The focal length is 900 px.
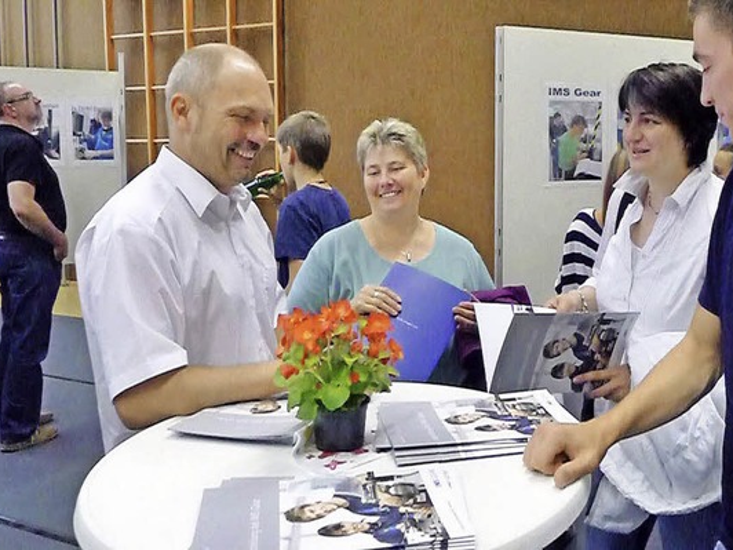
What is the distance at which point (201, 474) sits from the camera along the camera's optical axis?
4.42 ft

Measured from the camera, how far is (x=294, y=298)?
8.58 ft

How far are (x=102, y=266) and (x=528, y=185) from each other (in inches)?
121

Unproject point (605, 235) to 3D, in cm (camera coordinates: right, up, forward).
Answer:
(66, 11, 249)

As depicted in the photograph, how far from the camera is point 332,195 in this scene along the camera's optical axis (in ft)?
12.0

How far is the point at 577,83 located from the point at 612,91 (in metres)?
0.22

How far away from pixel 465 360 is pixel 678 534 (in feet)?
2.22

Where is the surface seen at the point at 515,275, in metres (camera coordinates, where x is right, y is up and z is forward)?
(0.73, 0.00, 4.41)

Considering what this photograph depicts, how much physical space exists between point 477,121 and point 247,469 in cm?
436

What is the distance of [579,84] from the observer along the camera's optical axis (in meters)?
4.52

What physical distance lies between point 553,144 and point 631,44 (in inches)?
31.0

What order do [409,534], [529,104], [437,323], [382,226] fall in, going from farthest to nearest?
[529,104] > [382,226] > [437,323] > [409,534]

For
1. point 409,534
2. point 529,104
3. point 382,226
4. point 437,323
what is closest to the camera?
point 409,534

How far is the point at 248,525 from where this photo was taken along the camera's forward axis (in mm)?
1095

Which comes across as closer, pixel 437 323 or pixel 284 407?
pixel 284 407

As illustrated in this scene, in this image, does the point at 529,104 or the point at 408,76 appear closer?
the point at 529,104

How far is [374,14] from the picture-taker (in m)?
5.67

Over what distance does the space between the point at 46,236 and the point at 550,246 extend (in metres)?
2.41

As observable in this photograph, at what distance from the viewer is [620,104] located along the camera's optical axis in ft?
6.96

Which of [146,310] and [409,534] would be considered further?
[146,310]

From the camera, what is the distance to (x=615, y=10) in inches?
215

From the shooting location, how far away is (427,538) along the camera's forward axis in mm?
1036

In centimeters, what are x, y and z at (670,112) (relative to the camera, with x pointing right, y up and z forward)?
(68, 36, 201)
